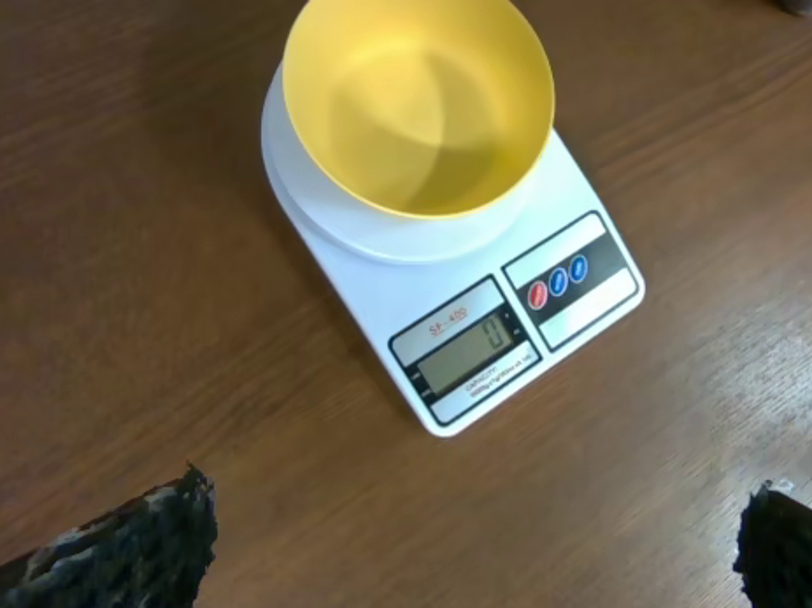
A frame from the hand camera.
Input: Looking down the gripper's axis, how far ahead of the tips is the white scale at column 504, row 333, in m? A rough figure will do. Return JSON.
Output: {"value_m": 0.21}
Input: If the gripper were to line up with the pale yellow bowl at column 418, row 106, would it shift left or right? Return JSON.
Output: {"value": "left"}
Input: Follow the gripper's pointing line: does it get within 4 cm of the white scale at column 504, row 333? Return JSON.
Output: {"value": false}
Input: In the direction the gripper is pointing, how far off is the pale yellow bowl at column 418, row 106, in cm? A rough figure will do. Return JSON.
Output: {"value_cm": 24}
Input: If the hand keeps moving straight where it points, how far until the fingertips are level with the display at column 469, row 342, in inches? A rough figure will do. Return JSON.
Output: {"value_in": 8}
